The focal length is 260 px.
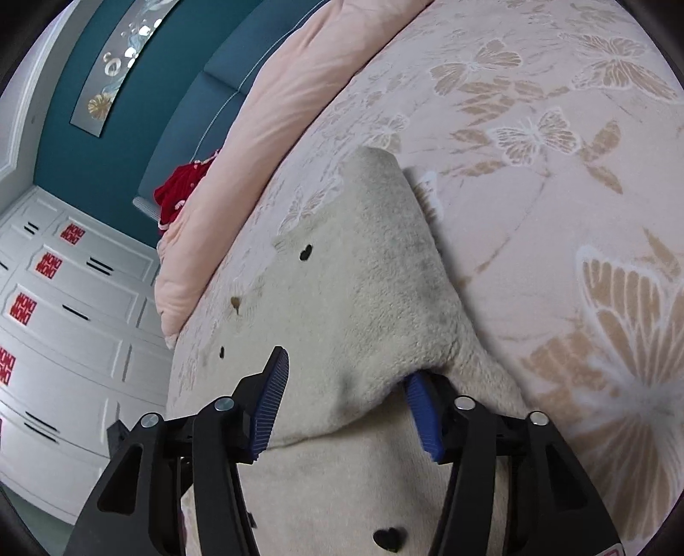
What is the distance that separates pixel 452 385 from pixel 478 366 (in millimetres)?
13

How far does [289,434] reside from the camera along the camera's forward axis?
0.552ft

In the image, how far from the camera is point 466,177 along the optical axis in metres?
0.151

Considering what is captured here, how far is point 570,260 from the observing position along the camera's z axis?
0.279ft

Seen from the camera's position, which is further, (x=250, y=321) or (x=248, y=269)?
(x=248, y=269)

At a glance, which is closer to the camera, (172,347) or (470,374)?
(470,374)

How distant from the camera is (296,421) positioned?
168 millimetres

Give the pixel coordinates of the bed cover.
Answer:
(556, 150)

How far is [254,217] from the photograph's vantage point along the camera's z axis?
23.23 inches

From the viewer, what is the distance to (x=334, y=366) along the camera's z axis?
15.8 centimetres

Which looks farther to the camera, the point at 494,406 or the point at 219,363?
the point at 219,363

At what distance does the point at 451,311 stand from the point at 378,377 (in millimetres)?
44

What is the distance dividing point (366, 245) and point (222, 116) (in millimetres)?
1460

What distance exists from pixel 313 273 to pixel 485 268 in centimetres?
15.2

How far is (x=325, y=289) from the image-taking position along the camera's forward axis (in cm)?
21.0

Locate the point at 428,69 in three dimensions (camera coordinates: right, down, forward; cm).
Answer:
(11.7, -30.1, 25.9)

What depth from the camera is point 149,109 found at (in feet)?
3.262

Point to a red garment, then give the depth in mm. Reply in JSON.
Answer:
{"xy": [180, 193], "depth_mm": 937}

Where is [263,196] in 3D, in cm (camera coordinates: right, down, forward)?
(-19.7, -22.3, 60.7)
